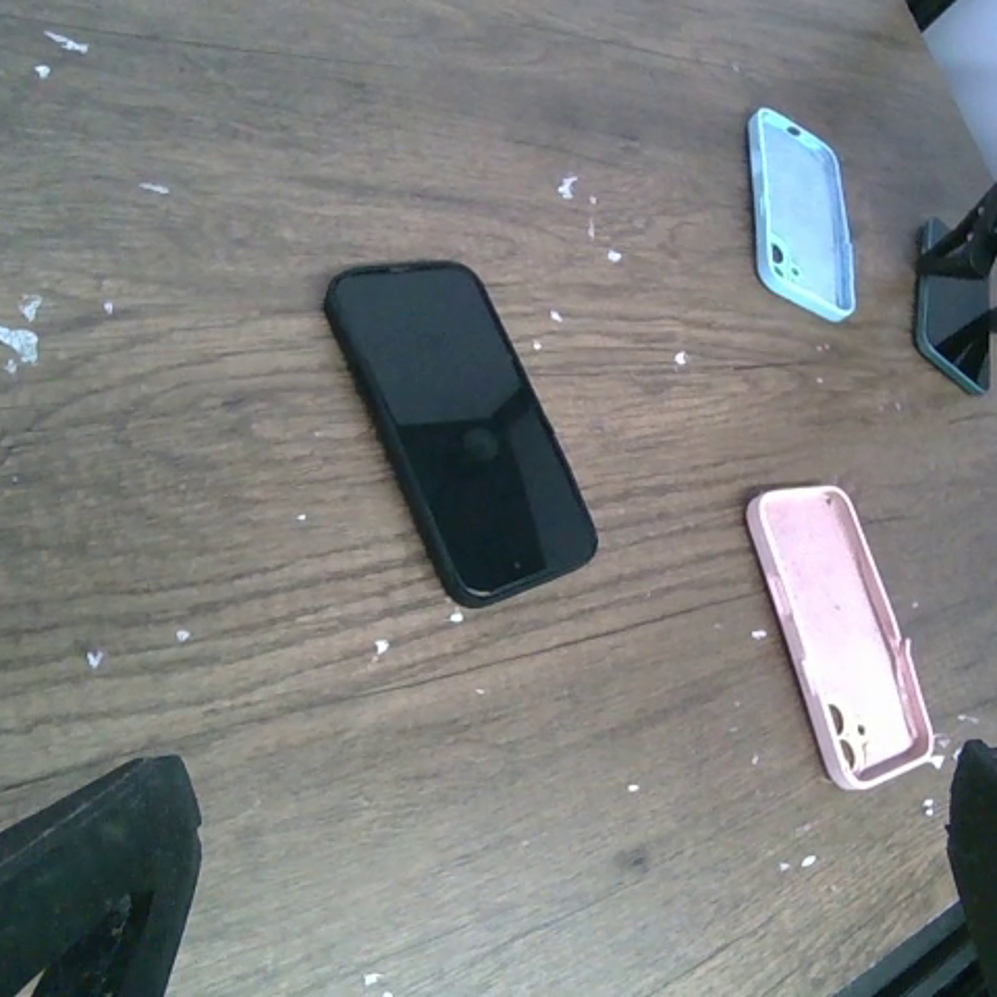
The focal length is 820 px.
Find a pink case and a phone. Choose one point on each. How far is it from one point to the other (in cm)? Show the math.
Pink case: pixel (833, 607), depth ≈ 43.1 cm
Phone: pixel (487, 482), depth ≈ 34.0 cm
Offset in the image plane ≈ 18.6 cm
Depth offset = 43.1 - 34.0 = 9.1 cm
Distance = √(offset in the image plane² + depth offset²) = √(18.6² + 9.1²) = 20.7 cm
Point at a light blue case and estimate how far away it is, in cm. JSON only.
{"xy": [804, 250], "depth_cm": 53.0}
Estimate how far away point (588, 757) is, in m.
0.331
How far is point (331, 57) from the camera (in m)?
0.392
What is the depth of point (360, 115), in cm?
38.8
